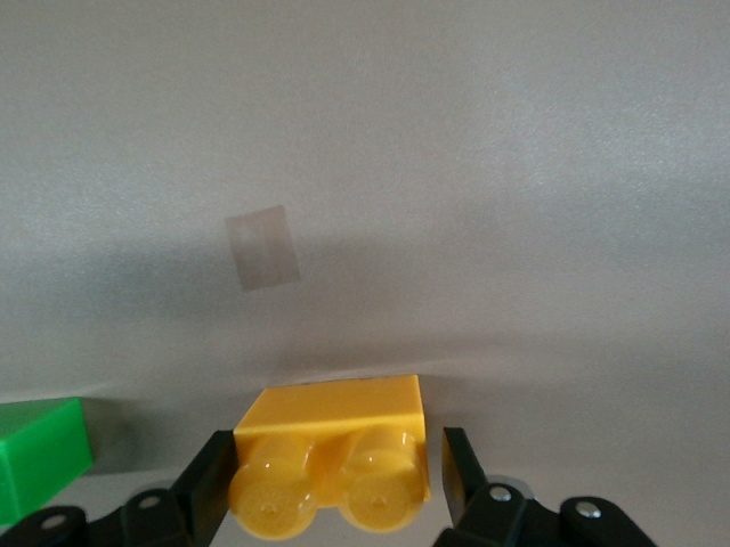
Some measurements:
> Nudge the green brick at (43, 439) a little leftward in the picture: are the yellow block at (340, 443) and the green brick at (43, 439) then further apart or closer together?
Further apart
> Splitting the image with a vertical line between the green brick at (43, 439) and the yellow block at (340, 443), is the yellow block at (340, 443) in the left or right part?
Right
